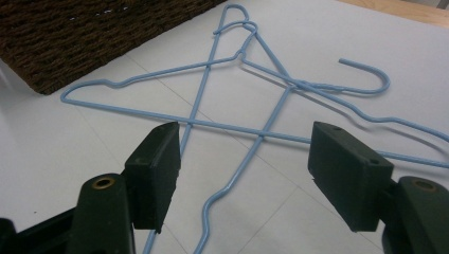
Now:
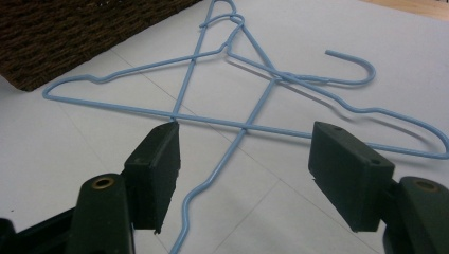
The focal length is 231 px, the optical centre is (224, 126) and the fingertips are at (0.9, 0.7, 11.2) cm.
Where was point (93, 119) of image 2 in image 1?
[111, 123]
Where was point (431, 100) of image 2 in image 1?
[447, 110]
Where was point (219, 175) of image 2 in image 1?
[238, 181]
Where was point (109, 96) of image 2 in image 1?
[126, 101]
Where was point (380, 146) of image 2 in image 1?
[397, 156]
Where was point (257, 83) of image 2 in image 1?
[272, 90]
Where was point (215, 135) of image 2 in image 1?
[232, 142]
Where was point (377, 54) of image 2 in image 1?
[391, 64]
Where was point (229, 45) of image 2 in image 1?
[244, 53]
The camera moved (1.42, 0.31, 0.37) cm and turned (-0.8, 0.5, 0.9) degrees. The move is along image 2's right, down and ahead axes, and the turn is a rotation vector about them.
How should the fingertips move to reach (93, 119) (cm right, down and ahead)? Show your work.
Match in image 1: (111, 123)
Lens distortion: small
Without the rotation = (111, 123) rotated by (0.8, -0.5, -0.9) degrees = (108, 122)
Parallax in x = 108 - 93 = 15 px
Pixels from centre = 108 - 224 = -116 px
Depth = (focal length × move right - pixels from centre × move ahead) / parallax = (231 × 1.42 - (-116) × 0.37) / 15 = (328.02 - (-42.92)) / 15 = 370.94 / 15 = 24.7 cm
Right of the camera = (x - centre x) × depth / focal length = (93 - 224) × 24.7 / 231 = -14.0 cm
Down from the camera = (y - centre y) × depth / focal length = (119 - 126) × 24.7 / 231 = -0.7 cm
Offset = (right, down, depth) - fingertips = (-14.0, -0.7, 24.7) - (0.9, 0.7, 11.2) = (-14.9, -1.4, 13.5) cm
Between the fingers? no
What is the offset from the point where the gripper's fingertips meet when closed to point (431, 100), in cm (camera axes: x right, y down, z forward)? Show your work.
Match in image 1: (447, 110)
Lens distortion: small
Without the rotation = (447, 110) rotated by (0.8, -0.5, -0.9) degrees = (443, 103)
Parallax in x = 443 - 431 = 12 px
Pixels from centre = 443 - 224 = 219 px
Depth = (focal length × move right - pixels from centre × move ahead) / parallax = (231 × 1.42 - 219 × 0.37) / 12 = (328.02 - 81.03) / 12 = 246.99 / 12 = 20.6 cm
Right of the camera ≈ 18.7 cm
Down from the camera ≈ -2.4 cm
Offset = (right, down, depth) - fingertips = (18.7, -2.4, 20.6) - (0.9, 0.7, 11.2) = (17.8, -3.1, 9.4) cm
Between the fingers? no
